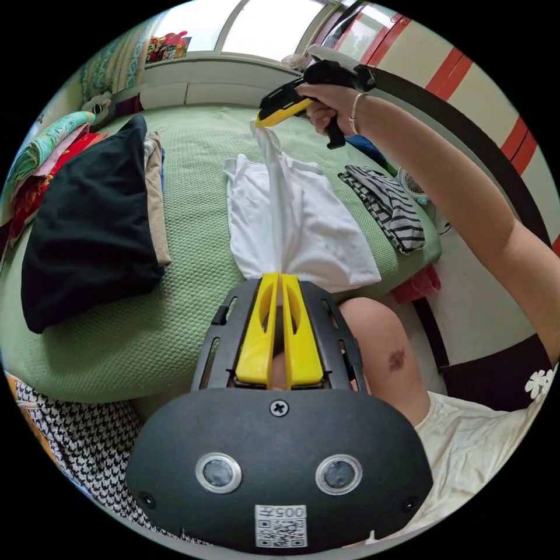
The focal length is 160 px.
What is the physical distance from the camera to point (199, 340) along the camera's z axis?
19.9 cm

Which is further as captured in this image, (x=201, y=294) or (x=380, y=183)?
(x=380, y=183)

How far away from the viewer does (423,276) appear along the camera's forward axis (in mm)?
811

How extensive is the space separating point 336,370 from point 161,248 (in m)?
0.238

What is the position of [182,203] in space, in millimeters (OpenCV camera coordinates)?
(-189, -150, 249)

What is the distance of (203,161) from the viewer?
312 millimetres

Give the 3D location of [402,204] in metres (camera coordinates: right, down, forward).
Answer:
(0.407, -0.272, 0.433)

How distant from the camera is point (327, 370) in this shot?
0.065 m

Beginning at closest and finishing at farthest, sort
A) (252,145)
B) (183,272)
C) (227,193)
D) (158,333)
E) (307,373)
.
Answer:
(307,373), (158,333), (183,272), (227,193), (252,145)

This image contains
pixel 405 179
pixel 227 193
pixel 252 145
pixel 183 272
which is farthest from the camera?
pixel 405 179

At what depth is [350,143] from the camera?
892 mm

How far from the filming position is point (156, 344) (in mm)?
172

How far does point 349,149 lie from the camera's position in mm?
784

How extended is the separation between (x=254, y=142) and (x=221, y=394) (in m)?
0.650

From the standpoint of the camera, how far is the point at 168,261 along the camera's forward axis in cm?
18.9

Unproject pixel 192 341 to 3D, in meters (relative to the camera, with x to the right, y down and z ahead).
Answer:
(-0.124, 0.078, 0.195)

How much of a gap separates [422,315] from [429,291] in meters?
0.425

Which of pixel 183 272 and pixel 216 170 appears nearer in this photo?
pixel 183 272

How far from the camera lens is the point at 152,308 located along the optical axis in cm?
18.4

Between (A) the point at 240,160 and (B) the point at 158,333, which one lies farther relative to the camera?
(A) the point at 240,160

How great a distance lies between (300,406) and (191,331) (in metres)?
0.201

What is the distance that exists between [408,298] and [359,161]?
0.942 meters

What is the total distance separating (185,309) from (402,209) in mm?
618
